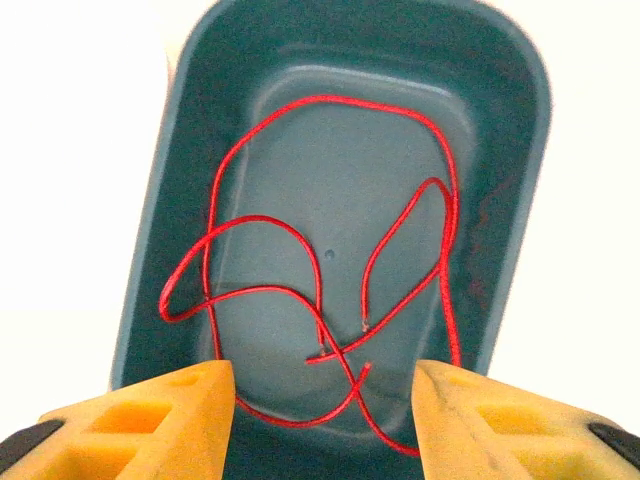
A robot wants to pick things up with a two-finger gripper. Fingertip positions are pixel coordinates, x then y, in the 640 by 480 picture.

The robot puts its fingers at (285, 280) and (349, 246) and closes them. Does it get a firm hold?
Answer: No

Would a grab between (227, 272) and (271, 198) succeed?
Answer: No

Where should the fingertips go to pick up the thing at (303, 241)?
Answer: [[285, 192], [297, 268]]

